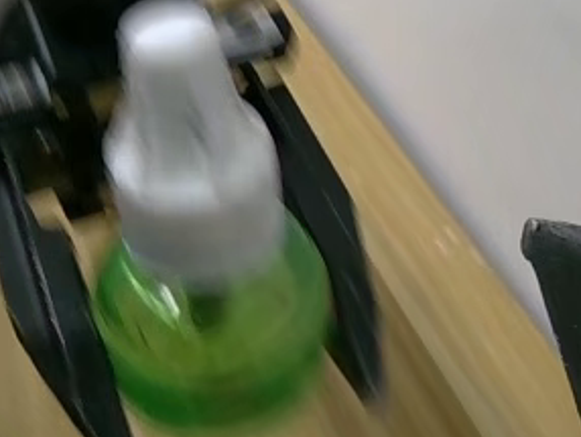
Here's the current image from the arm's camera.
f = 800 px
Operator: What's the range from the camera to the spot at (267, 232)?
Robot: About 13.6 cm from the camera.
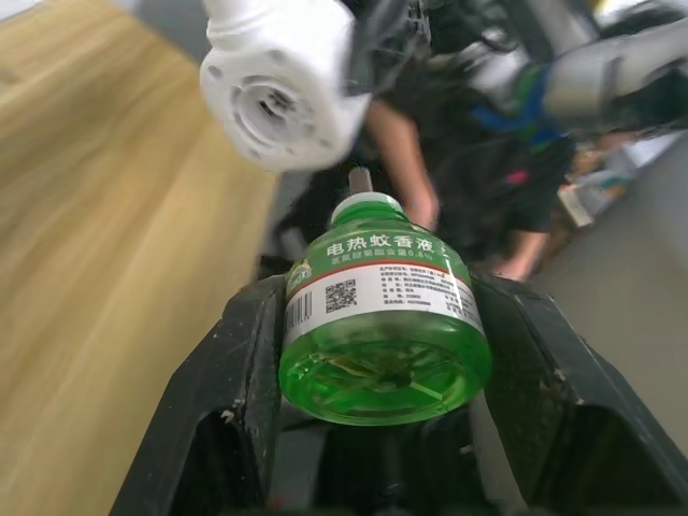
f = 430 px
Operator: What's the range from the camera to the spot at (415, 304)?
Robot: About 6.8 cm from the camera.
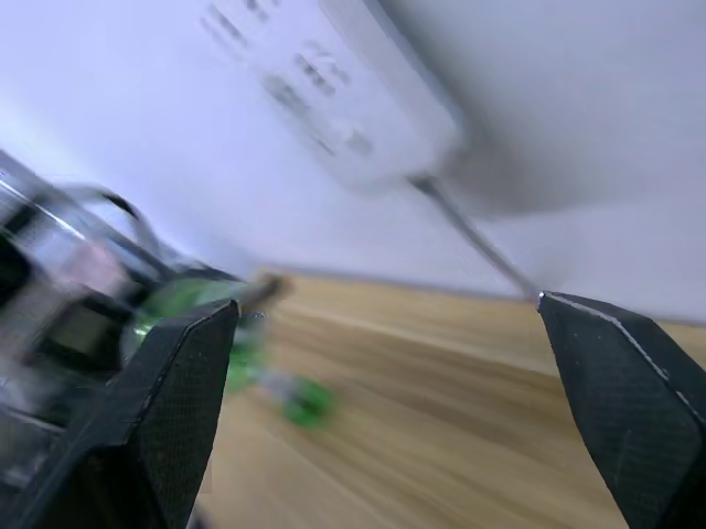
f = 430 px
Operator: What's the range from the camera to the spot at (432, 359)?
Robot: About 40.6 cm from the camera.
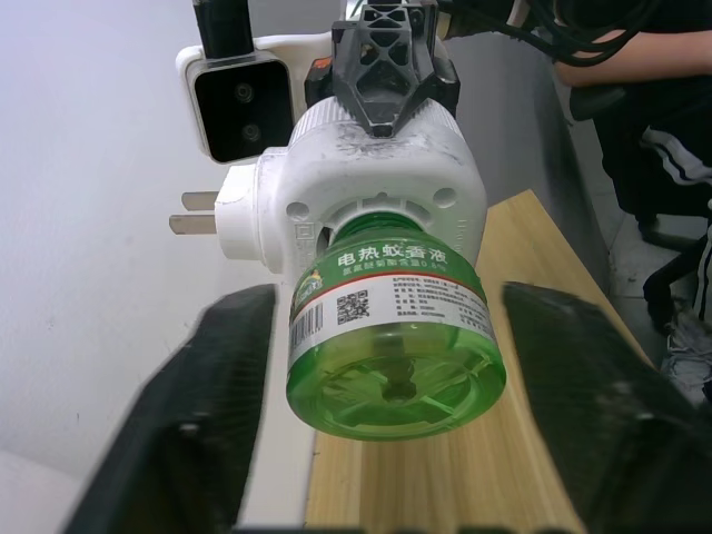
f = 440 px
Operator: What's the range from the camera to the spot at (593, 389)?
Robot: About 6.5 cm from the camera.
